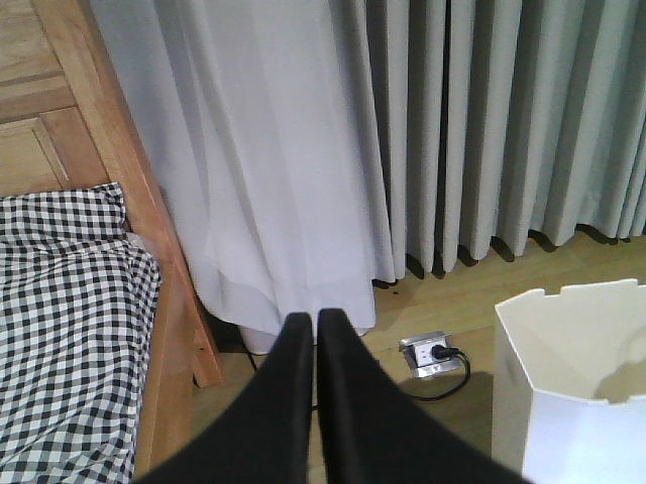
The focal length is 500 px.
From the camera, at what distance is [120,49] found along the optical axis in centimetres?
91.8

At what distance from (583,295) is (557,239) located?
0.789 metres

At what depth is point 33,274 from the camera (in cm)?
78.8

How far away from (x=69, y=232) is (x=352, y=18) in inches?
26.83

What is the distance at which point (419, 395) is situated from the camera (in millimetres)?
1171

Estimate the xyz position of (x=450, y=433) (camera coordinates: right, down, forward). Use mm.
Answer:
(19, 30, 71)

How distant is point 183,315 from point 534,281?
3.183 ft

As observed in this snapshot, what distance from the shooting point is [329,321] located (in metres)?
0.112

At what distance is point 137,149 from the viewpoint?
36.03 inches

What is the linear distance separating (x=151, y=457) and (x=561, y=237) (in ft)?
4.107

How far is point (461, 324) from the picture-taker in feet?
4.354

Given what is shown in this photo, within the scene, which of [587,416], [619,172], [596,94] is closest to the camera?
[587,416]

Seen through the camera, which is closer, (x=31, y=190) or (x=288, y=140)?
(x=31, y=190)

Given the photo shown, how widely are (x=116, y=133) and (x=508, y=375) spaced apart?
0.731 m

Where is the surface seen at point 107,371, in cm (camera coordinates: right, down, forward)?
(-27.1, 20.0, 66.4)

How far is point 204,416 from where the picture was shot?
119.6 cm

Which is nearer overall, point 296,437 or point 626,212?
point 296,437

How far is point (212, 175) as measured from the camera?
1.046 meters

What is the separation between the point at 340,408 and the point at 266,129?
0.953m

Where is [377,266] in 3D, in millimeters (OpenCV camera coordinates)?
(181, 131, 1413)

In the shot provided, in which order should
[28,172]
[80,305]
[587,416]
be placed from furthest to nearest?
[28,172]
[80,305]
[587,416]

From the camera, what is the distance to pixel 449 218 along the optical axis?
52.86 inches

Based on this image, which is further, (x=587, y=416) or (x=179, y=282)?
(x=179, y=282)
